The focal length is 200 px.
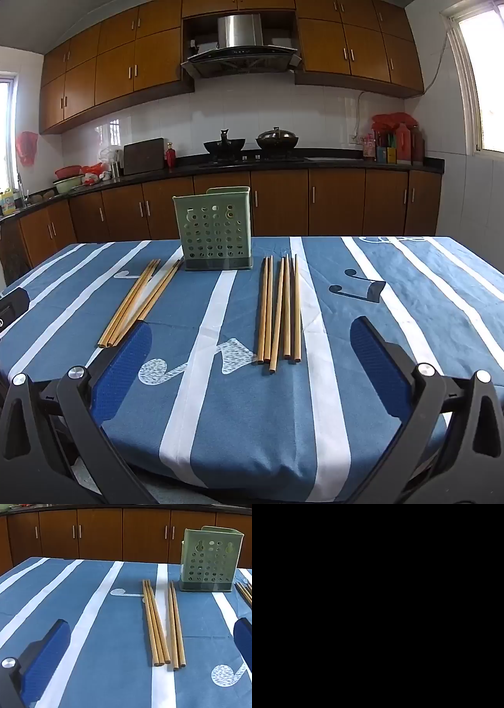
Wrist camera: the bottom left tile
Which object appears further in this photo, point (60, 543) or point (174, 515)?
point (60, 543)

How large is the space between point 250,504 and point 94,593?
220.0cm

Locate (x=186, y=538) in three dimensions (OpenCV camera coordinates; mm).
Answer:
(123, -139, 374)

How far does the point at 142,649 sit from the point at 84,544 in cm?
146.1

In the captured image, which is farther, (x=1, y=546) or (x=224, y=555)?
(x=1, y=546)

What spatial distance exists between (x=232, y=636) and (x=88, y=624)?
24.4cm

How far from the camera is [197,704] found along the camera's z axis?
0.201 m

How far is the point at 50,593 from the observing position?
16.90 inches

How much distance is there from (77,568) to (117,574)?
127 millimetres

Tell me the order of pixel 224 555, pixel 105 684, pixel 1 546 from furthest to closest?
pixel 1 546 → pixel 224 555 → pixel 105 684

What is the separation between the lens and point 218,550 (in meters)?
0.375

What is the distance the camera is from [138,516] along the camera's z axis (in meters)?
1.412

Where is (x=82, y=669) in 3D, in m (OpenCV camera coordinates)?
(-0.060, 0.088, 0.254)

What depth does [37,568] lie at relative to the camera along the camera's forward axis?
55.8cm

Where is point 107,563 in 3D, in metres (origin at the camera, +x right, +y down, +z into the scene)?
(-0.058, -0.128, 0.592)

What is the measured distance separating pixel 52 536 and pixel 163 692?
5.464 feet

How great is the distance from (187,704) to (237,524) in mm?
1626

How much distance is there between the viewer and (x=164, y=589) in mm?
449

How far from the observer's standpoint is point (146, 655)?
278 mm

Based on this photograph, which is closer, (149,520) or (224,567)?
(224,567)

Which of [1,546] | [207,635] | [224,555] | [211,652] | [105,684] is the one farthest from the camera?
[1,546]

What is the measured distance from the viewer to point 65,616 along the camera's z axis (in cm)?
35.9

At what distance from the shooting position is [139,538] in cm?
150.8
